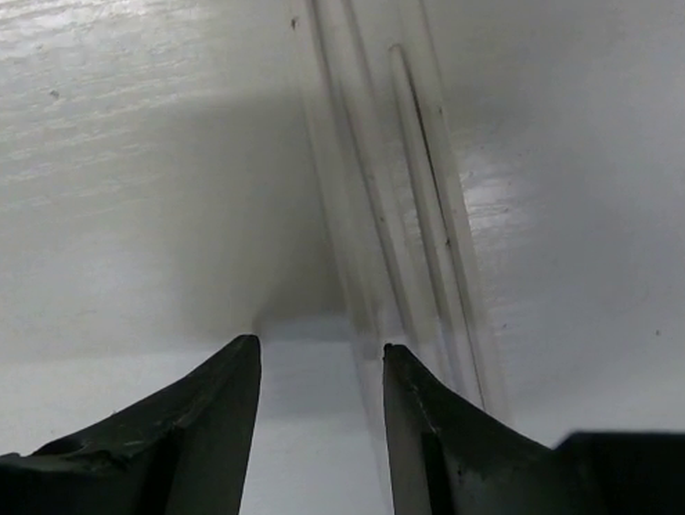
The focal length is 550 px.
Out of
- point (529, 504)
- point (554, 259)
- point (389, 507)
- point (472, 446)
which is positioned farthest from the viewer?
point (389, 507)

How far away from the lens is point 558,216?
0.15 m

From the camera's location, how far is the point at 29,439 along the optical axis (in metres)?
0.16

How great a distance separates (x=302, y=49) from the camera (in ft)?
0.39

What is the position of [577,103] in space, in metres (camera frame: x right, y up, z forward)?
(0.057, 0.037, 0.133)

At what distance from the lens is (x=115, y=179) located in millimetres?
128

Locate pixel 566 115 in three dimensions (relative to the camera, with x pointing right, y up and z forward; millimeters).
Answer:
(55, 34, 134)

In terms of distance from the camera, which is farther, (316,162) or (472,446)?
(316,162)

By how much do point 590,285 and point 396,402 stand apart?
8.2 centimetres

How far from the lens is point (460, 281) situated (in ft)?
0.50

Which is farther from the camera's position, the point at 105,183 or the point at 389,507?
the point at 389,507

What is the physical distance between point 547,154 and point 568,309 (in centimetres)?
5.0

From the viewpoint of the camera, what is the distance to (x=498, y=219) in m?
0.14

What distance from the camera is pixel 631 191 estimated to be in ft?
0.48

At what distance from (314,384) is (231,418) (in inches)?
2.19

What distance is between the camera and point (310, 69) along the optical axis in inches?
4.82

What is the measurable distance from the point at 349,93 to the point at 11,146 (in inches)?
3.01

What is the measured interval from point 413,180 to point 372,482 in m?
0.11

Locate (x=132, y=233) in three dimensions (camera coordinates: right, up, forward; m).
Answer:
(-0.052, 0.006, 0.135)

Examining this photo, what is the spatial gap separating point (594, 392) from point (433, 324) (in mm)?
67

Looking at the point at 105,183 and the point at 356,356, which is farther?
the point at 356,356

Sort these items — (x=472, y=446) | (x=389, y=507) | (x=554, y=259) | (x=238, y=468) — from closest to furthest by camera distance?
(x=472, y=446), (x=238, y=468), (x=554, y=259), (x=389, y=507)

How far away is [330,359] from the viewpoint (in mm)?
160
